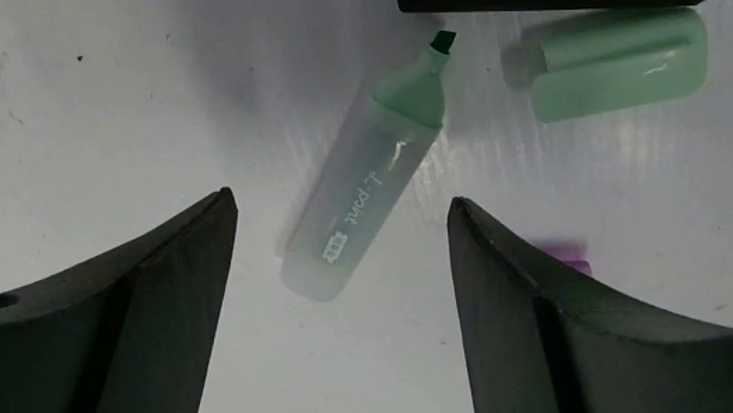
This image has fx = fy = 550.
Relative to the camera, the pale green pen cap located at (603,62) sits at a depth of 137 mm.
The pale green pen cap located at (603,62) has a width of 25 mm.
